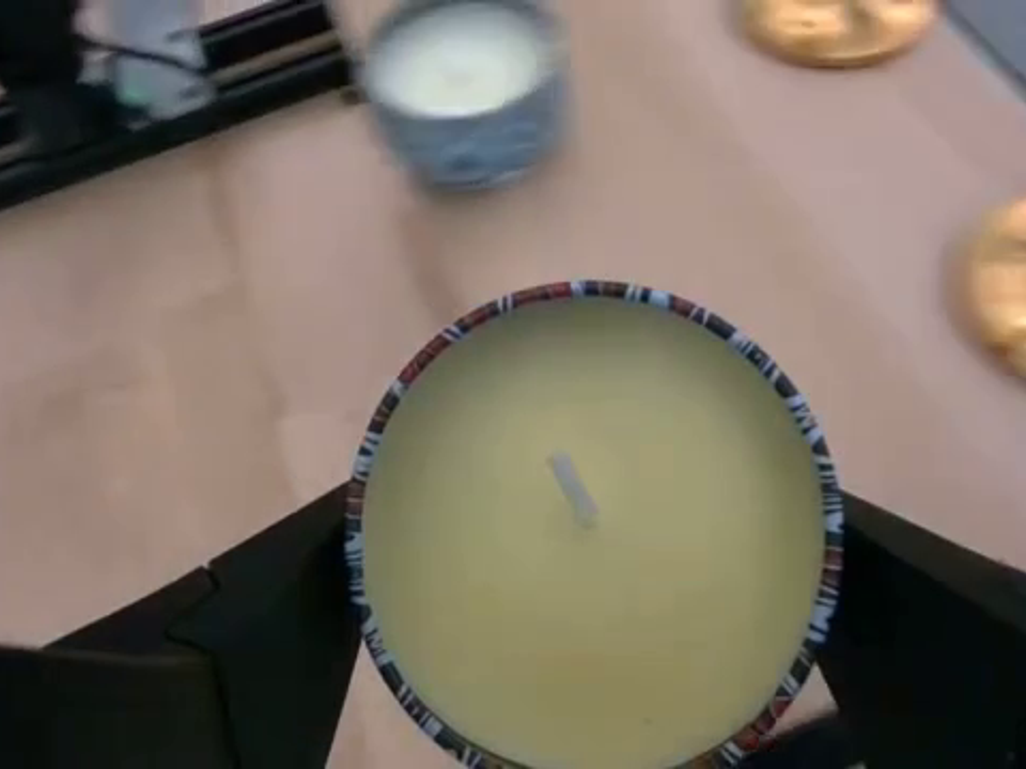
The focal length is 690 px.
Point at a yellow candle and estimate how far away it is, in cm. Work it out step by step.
Location: (591, 526)
Endpoints: (351, 526), (838, 526)
Size in pixels = 838 - 351 = 487 px
True size ≈ 5.6 cm
Distance from the camera = focal length × true size / size in pixels = 690 × 5.6 / 487 = 7.9 cm
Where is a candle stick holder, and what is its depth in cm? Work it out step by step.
Location: (824, 33)
Endpoints: (749, 34), (922, 34)
Size in pixels = 922 - 749 = 173 px
True size ≈ 5.6 cm
Distance from the camera = focal length × true size / size in pixels = 690 × 5.6 / 173 = 22.3 cm
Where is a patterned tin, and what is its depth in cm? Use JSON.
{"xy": [828, 590], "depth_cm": 7.8}
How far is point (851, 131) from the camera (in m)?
0.222
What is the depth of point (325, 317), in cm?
38.3
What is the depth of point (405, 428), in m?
0.086
